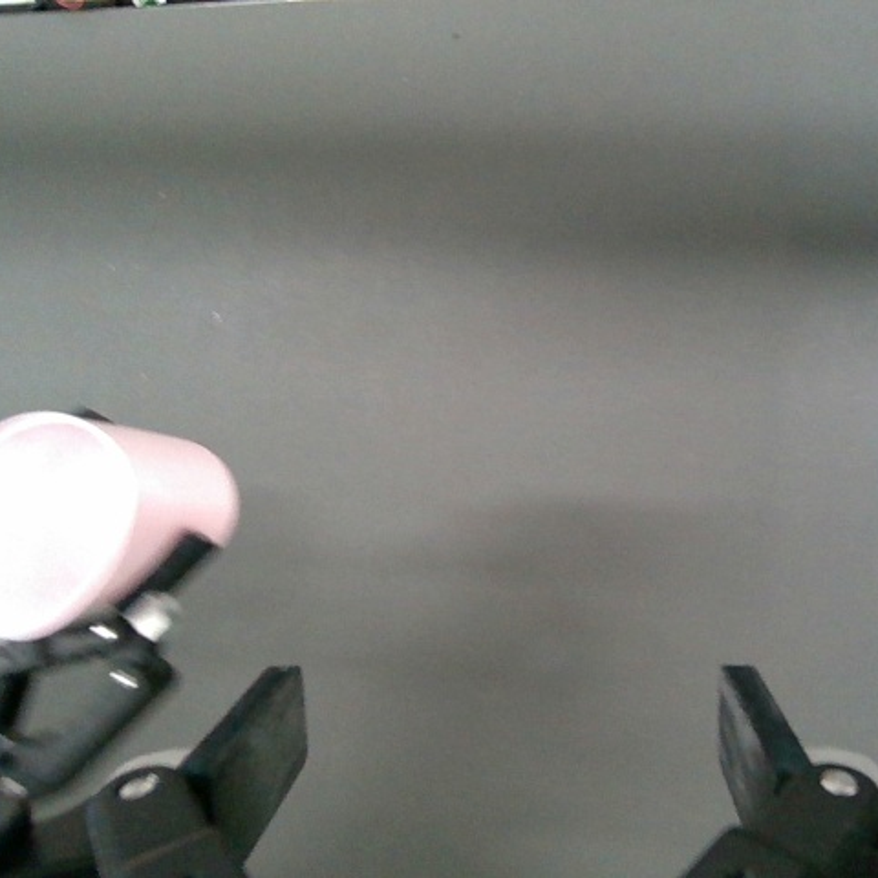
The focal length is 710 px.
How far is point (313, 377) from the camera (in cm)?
56.4
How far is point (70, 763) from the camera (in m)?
0.27
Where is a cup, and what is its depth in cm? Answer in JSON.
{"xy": [83, 520], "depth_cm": 26.0}
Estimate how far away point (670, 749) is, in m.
0.54
